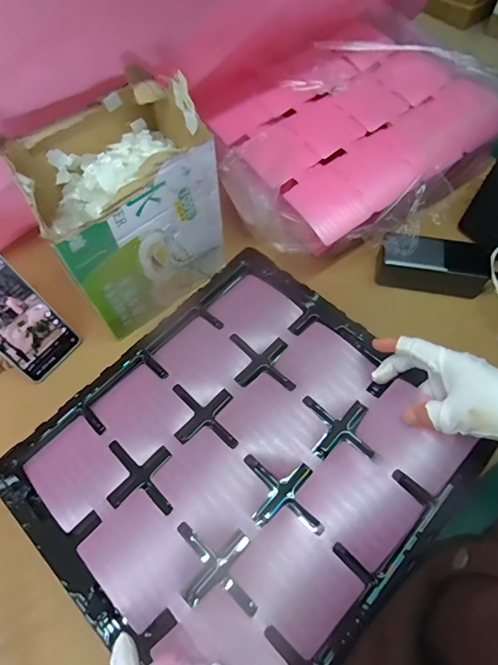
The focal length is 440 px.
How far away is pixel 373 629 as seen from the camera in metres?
0.355

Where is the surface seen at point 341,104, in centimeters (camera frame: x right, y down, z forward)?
(13.3, -32.8, 63.3)

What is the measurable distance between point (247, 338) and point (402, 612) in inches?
10.97

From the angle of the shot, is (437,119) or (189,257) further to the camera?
(437,119)

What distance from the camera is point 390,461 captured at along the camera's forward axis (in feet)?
1.343

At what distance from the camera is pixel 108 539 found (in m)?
0.395

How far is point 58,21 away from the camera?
646 mm

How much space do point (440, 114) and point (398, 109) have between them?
5.9cm

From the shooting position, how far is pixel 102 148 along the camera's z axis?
50.7 centimetres

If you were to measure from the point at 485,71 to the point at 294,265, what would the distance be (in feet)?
1.352

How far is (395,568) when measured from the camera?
38.6 cm

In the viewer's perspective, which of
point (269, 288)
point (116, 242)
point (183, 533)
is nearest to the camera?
point (183, 533)

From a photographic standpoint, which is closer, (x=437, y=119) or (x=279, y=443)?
(x=279, y=443)

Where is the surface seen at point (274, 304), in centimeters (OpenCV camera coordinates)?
(2.9, -3.3, 51.1)

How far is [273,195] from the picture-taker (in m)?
0.568

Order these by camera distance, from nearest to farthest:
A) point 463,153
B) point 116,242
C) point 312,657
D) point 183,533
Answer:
point 312,657
point 183,533
point 116,242
point 463,153

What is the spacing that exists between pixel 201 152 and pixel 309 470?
1.063 ft

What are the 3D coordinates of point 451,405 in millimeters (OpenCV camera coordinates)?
(167, 60, 374)

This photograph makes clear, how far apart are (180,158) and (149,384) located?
0.758 ft

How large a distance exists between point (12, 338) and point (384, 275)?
48.4cm

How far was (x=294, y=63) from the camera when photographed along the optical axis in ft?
2.209

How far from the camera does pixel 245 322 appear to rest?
1.648ft

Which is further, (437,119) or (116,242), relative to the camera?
(437,119)
